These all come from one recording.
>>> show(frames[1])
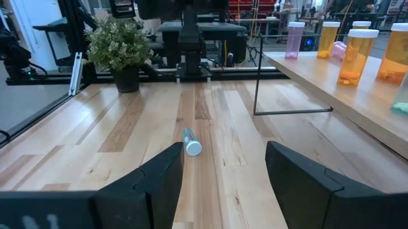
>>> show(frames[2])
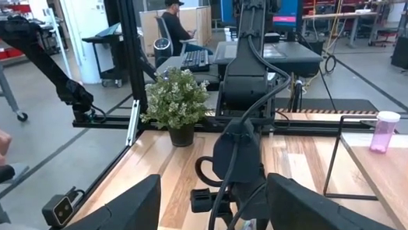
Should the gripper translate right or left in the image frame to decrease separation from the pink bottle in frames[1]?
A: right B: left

A

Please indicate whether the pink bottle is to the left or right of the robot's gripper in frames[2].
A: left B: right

B

